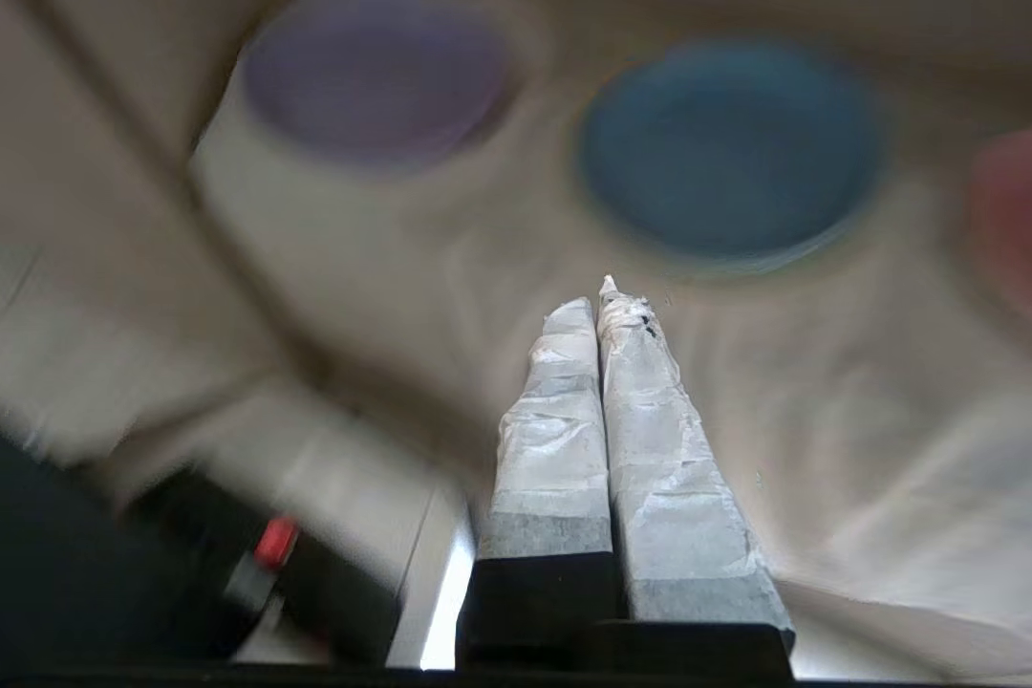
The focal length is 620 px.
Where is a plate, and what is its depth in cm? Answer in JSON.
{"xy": [376, 82], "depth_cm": 47.0}
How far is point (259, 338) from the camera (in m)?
0.70
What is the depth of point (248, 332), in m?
0.69
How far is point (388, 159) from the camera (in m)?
0.43
